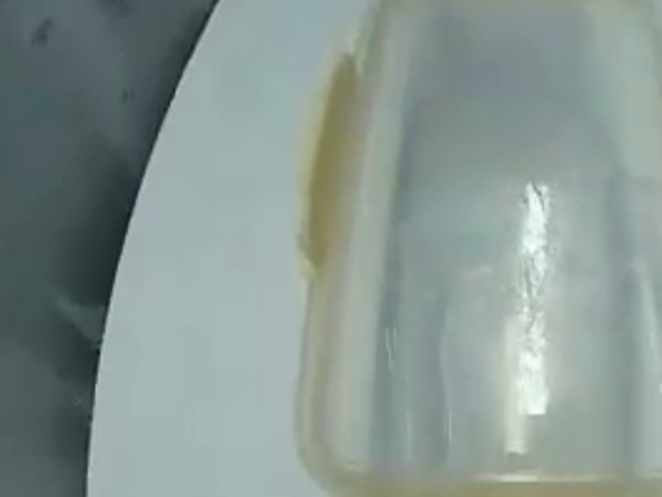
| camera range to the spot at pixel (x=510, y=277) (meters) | 0.19 |
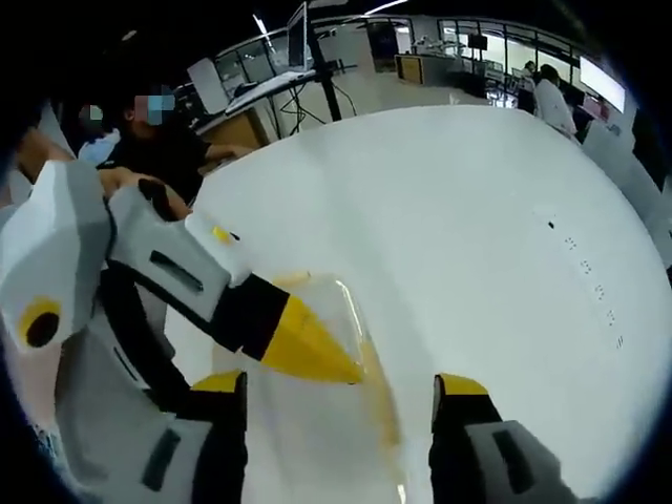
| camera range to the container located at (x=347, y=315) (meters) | 0.21 |
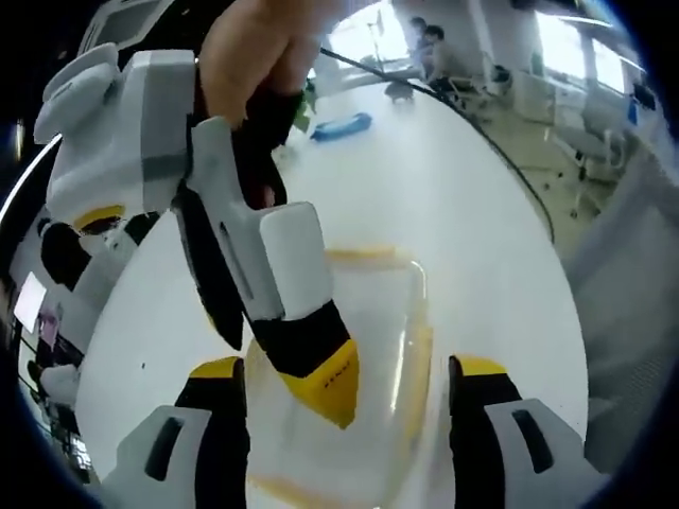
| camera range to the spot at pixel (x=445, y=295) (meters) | 0.20 |
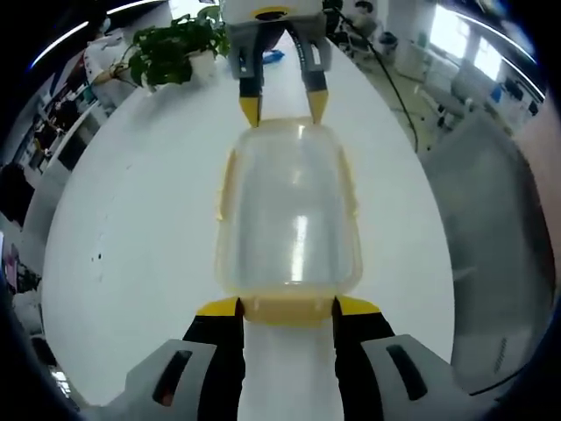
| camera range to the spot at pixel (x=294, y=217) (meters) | 0.22 |
